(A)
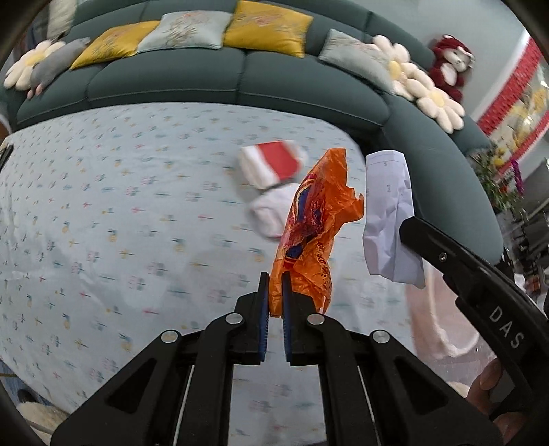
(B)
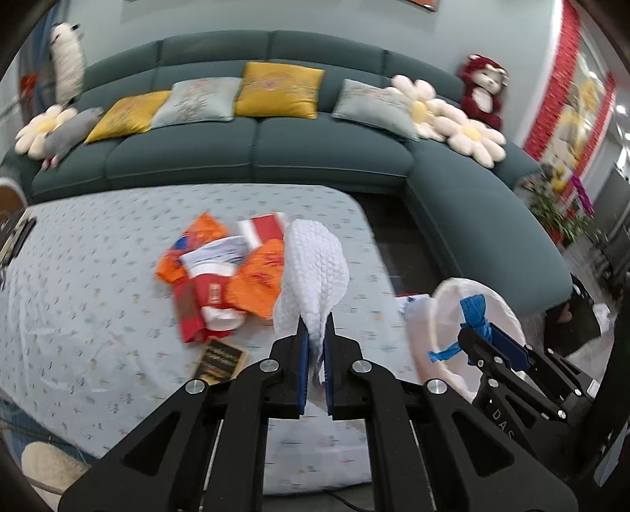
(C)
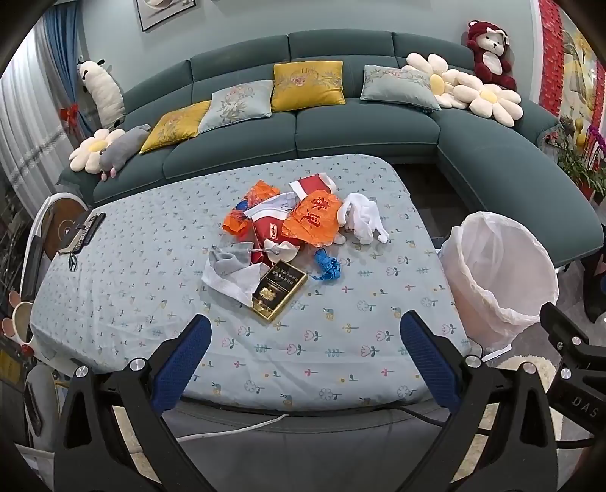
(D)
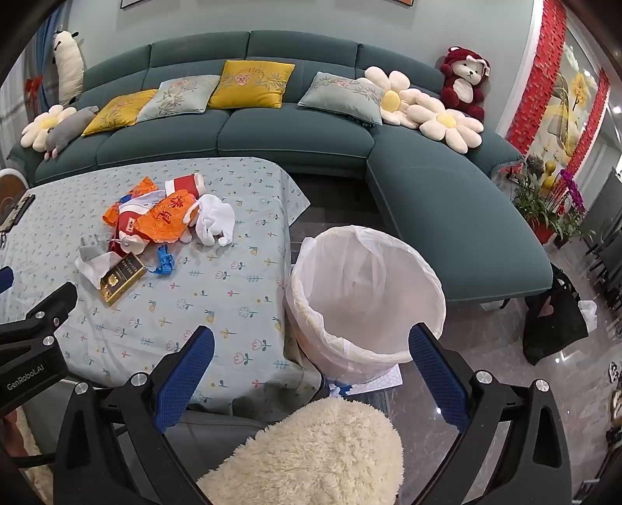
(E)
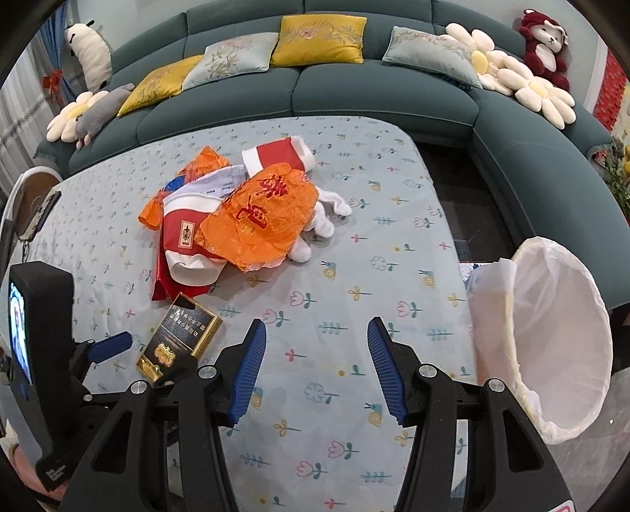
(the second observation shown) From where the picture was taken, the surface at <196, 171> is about 82.3 centimetres away.
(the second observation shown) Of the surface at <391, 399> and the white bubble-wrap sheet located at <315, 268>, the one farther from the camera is the white bubble-wrap sheet located at <315, 268>.
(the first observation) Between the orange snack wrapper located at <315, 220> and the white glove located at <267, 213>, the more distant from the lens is the white glove.
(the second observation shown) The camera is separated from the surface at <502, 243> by 63.3 centimetres.
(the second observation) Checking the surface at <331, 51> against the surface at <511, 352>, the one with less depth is the surface at <511, 352>.
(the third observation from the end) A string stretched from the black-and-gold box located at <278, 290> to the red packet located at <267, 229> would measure 10.1 centimetres.
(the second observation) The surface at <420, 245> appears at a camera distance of 115.2 centimetres.
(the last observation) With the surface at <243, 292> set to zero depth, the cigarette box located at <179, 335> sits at -3.4 centimetres.
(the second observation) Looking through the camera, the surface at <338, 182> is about 100.3 centimetres away.
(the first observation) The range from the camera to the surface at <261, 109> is 41.3 centimetres.
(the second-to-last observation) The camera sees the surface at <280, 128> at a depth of 92.0 centimetres.
